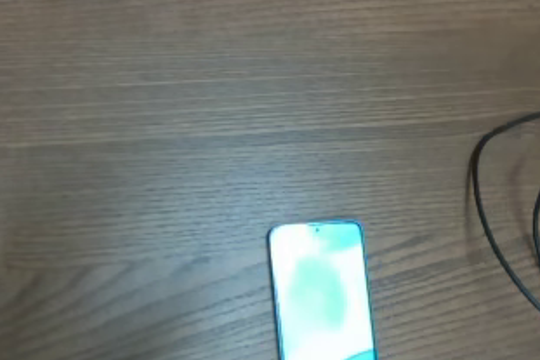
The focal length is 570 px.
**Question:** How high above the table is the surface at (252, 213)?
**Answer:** 0.0 inches

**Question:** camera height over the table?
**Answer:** 16.7 inches

